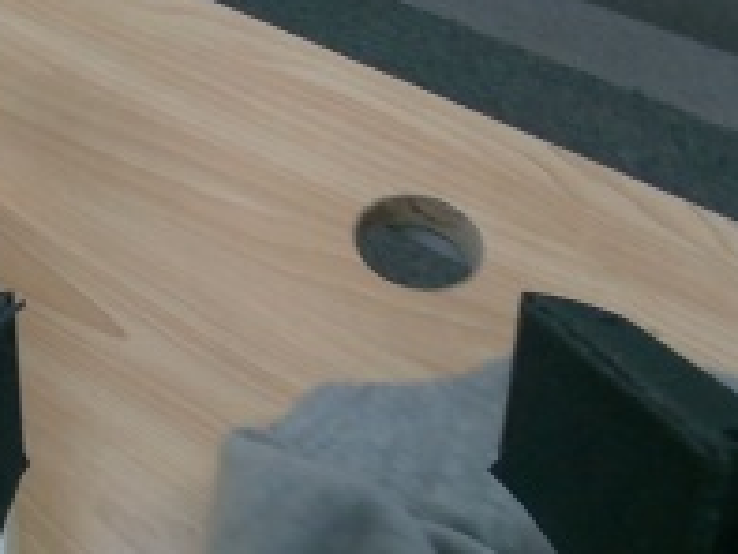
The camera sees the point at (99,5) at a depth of 39.8 centimetres.
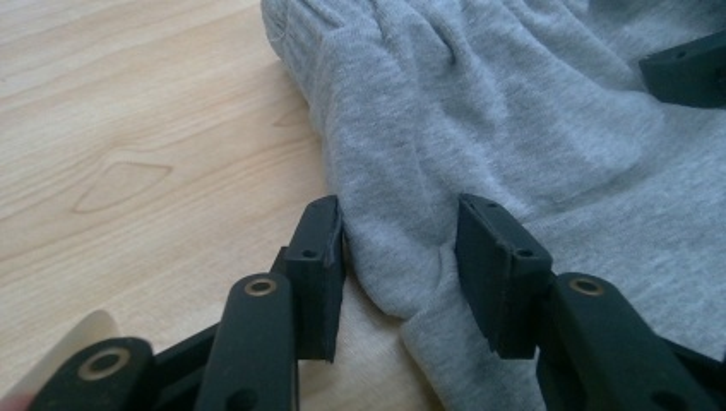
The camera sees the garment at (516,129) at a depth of 11.8 centimetres.
